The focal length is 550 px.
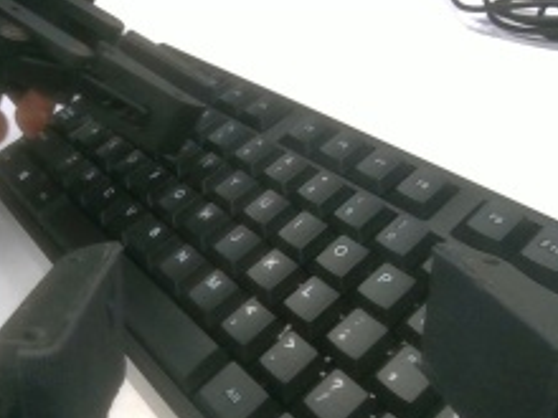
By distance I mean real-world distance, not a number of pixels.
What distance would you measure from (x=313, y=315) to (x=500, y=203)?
2.87 inches

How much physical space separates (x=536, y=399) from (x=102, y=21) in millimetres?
199

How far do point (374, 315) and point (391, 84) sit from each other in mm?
150

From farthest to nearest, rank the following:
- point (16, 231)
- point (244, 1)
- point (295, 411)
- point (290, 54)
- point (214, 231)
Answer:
1. point (244, 1)
2. point (290, 54)
3. point (16, 231)
4. point (214, 231)
5. point (295, 411)

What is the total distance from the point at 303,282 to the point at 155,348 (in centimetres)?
5.4

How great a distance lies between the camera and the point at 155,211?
22.5 cm

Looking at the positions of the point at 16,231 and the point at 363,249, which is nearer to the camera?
the point at 363,249

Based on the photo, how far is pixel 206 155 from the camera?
0.239m

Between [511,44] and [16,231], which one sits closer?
[16,231]

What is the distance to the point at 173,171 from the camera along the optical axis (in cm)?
24.0

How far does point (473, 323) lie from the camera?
8.7 cm

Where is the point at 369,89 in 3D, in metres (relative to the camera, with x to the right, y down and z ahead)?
(0.044, -0.059, 0.287)

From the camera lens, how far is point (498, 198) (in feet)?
0.635

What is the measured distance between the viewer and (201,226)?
208 millimetres

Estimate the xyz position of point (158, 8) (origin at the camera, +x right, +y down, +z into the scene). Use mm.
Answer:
(-88, -146, 404)

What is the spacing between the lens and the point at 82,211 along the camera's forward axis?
23.9cm

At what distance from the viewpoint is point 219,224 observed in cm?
20.8

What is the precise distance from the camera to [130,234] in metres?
0.214

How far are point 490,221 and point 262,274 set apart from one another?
76 mm

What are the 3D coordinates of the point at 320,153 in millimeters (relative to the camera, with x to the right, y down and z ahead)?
(16, -22, 225)

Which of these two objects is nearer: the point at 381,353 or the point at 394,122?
the point at 381,353

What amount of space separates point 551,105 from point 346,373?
0.537 ft

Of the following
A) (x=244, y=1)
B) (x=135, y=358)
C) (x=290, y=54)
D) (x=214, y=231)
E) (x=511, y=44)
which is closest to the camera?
(x=135, y=358)
